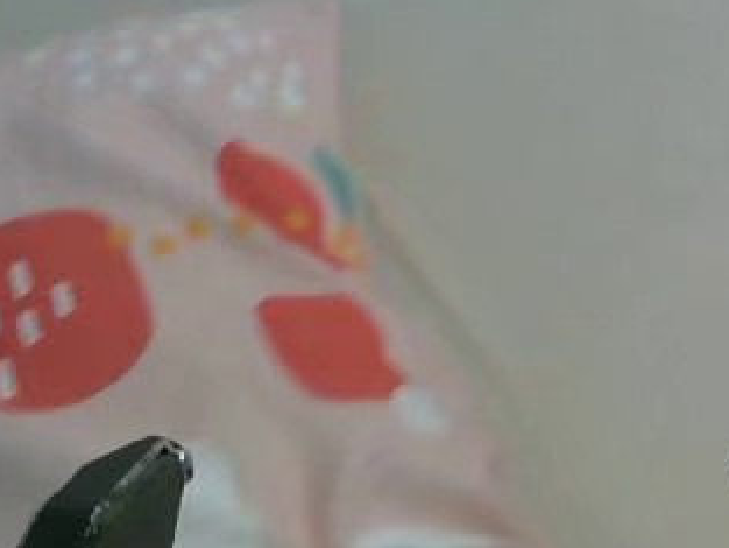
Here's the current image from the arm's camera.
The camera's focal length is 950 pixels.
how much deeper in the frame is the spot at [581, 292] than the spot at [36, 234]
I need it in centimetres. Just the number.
11.9
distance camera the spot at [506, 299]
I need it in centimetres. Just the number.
46.9
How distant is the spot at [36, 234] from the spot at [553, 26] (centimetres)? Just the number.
35.9
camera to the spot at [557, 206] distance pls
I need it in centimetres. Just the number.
50.3
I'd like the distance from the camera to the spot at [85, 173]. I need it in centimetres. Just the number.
37.0
